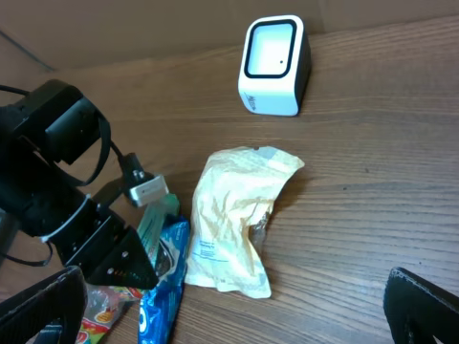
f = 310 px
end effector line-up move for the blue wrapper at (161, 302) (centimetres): left: 9.5; down: 25.1
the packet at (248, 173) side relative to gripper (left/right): right
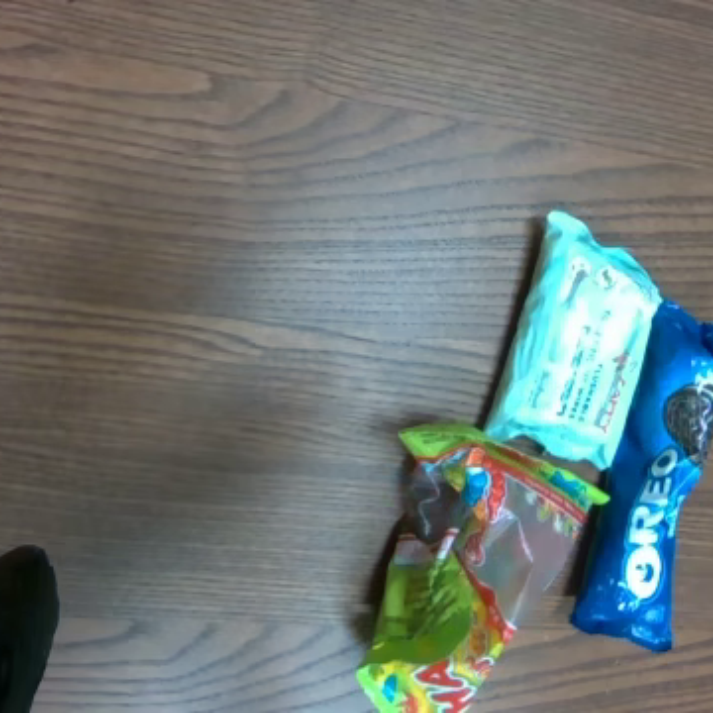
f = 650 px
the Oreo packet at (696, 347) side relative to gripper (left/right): right
